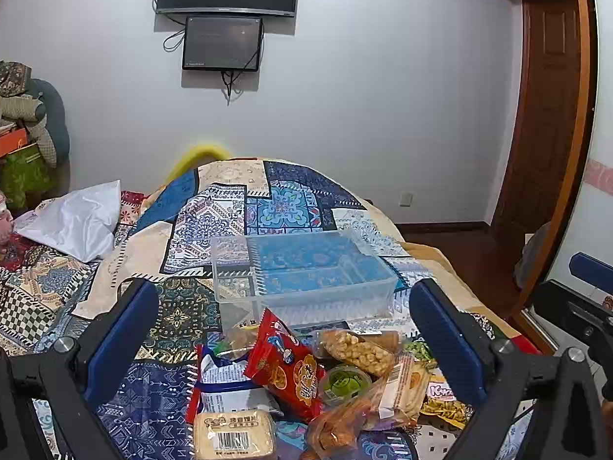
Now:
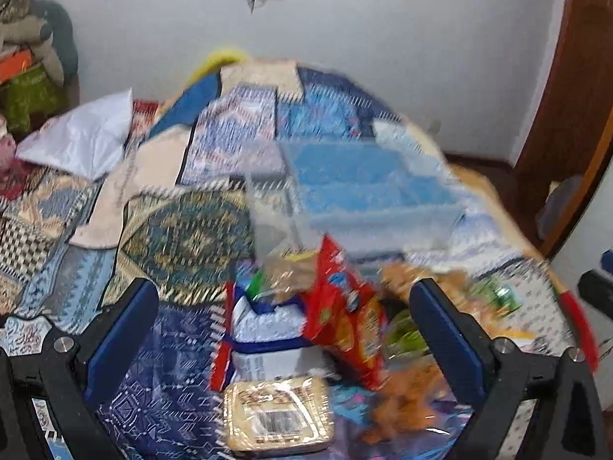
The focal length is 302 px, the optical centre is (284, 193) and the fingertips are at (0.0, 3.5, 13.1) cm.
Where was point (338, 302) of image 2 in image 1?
[274, 355]
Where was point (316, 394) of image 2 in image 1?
[261, 422]
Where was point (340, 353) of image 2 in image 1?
[279, 393]
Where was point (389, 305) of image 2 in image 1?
[326, 362]
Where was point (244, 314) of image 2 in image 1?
[209, 366]
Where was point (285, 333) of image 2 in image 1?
[237, 378]
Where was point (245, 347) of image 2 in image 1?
[209, 387]
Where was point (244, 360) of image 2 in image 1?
[208, 397]
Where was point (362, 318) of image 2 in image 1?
[298, 369]
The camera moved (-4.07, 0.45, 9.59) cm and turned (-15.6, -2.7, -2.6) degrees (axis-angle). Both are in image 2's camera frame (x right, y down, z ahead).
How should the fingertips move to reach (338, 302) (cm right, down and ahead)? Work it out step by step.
Match in image 1: (274, 355)
Lens distortion: too large to triangulate
Estimated depth ≈ 19.7 cm
Right of the camera ≈ 3.7 cm
Down from the camera ≈ 7.5 cm
From the fingertips = (right, down, depth) - fingertips = (3.7, 7.5, 19.7) - (0.0, 3.5, 13.1) = (3.7, 4.0, 6.6) cm
Between the fingers? no
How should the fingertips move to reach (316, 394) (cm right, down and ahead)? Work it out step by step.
Match in image 1: (261, 422)
Lens distortion: too large to triangulate
Estimated depth ≈ 17.6 cm
Right of the camera ≈ 2.2 cm
Down from the camera ≈ 14.0 cm
From the fingertips = (right, down, depth) - fingertips = (2.2, 14.0, 17.6) - (0.0, 3.5, 13.1) = (2.2, 10.5, 4.5) cm
Between the fingers? no
